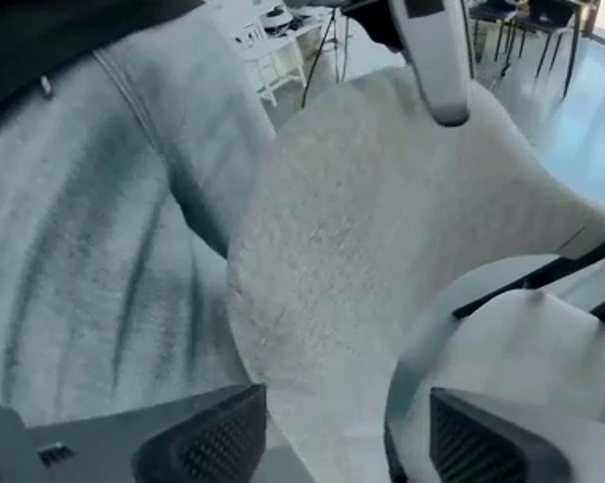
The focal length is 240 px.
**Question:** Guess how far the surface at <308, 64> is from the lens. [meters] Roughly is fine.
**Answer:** 2.24 meters

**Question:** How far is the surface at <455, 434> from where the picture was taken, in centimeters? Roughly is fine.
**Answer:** 5 centimeters

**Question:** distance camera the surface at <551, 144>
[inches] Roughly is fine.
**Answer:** 35 inches

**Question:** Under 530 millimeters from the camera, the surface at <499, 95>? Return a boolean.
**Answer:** false

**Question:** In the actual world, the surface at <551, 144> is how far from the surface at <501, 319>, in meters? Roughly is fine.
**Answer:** 1.42 meters

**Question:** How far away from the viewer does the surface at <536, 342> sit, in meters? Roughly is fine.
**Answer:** 0.24 meters

